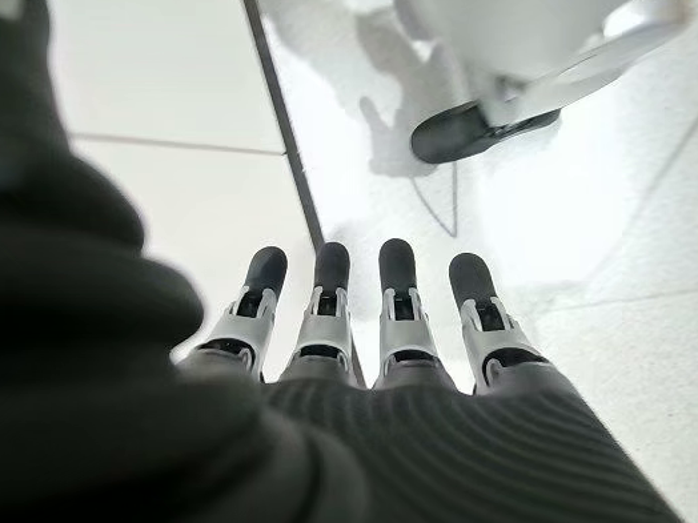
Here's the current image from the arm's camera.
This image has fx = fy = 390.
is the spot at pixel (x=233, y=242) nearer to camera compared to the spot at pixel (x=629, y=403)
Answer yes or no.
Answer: Yes.
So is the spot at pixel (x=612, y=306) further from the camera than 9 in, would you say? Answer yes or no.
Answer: Yes.
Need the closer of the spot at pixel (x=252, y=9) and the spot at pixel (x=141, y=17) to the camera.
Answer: spot at pixel (x=141, y=17)
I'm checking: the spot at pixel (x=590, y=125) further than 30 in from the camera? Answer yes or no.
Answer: No.
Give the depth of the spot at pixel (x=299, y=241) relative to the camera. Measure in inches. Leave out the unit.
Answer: 19.4
